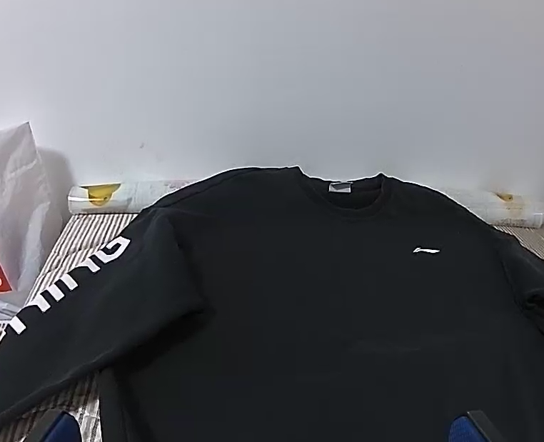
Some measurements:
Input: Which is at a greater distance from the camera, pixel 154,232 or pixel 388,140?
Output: pixel 388,140
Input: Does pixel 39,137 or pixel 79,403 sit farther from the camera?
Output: pixel 39,137
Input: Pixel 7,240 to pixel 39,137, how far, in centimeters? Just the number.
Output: 18.2
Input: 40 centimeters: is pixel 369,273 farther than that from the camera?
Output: yes
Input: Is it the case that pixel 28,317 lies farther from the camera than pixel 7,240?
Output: no
